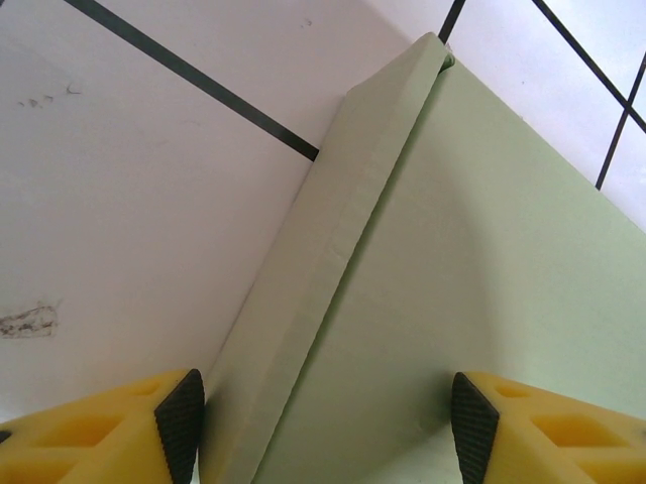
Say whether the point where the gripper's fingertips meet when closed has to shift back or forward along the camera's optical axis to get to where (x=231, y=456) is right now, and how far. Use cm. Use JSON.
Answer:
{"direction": "back", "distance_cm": 2.3}

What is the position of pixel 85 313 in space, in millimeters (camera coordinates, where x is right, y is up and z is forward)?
(-56, -16, 93)

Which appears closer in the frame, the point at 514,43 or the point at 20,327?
the point at 20,327

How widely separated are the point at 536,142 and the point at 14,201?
0.401ft

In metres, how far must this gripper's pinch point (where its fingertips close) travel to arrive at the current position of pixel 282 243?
0.04

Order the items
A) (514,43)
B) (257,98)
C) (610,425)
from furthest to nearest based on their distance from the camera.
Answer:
(514,43), (257,98), (610,425)

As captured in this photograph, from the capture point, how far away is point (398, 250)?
0.269 ft

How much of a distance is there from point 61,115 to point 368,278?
78 mm

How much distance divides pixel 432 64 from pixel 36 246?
9.4cm

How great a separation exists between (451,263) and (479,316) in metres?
0.02

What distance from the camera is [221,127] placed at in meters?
0.10

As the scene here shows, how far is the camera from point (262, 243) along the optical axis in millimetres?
111

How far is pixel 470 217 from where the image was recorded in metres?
0.09

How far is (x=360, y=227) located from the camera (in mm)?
78

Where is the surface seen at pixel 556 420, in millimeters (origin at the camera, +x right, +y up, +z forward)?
(42, -32, 71)

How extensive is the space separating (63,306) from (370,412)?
7.3 centimetres

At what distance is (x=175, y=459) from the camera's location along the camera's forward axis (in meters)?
0.08

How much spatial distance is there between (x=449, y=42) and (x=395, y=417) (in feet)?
0.39

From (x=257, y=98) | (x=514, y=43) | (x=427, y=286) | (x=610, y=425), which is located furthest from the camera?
(x=514, y=43)

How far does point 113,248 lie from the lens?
0.312ft

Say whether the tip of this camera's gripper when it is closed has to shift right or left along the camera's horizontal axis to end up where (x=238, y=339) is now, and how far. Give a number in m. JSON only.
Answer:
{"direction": "left", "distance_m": 0.022}

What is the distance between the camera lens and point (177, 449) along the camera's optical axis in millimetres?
80

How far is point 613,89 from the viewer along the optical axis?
0.566ft

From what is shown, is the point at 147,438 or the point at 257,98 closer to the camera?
the point at 147,438

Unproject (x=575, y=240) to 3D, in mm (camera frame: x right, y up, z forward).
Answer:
(70, 1, 109)

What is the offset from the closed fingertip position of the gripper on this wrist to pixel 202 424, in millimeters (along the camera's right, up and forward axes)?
(-29, -8, 0)
